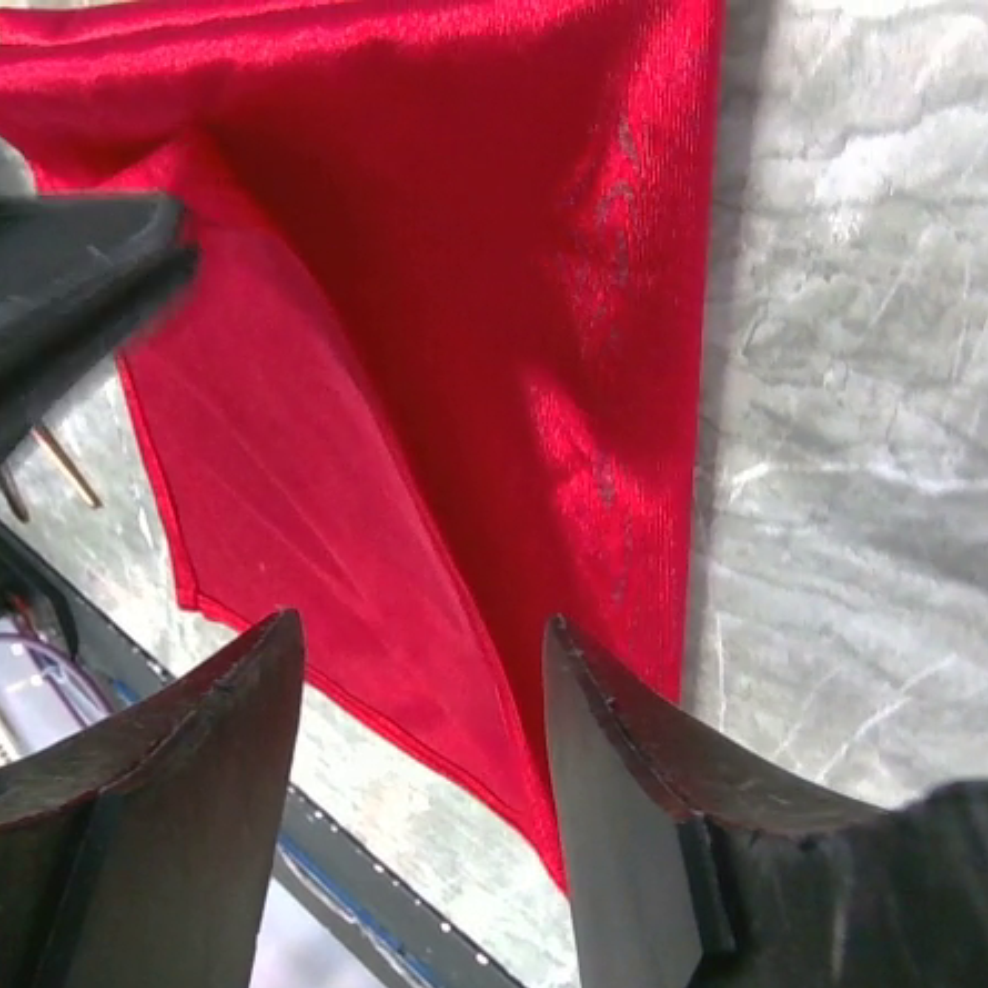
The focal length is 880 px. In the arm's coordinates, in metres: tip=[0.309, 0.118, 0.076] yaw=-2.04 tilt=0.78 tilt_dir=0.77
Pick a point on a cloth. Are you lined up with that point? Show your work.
Cloth: pixel (416, 394)
Going straight down, the gripper lands at: (620, 492)
Gap right in the image ~ -0.061 m
Gap up in the image ~ 0.001 m
Image right, in the arm's axes = (cos(yaw), sin(yaw)) = (cos(-2.04), sin(-2.04)) = (-0.452, -0.892)
Image up, in the arm's axes = (-sin(yaw), cos(yaw)) = (0.892, -0.452)
Move = gap right * image right + gap up * image up = -0.061 * (-0.452, -0.892) + 0.001 * (0.892, -0.452) = (0.028, 0.054) m
New position = tip + move = (0.309, 0.118) + (0.028, 0.054) = (0.337, 0.172) m
Length of the move = sqrt(0.028**2 + 0.054**2) = 0.061 m
Lined up (within 0.02 m)? 0.061 >= 0.02, so no
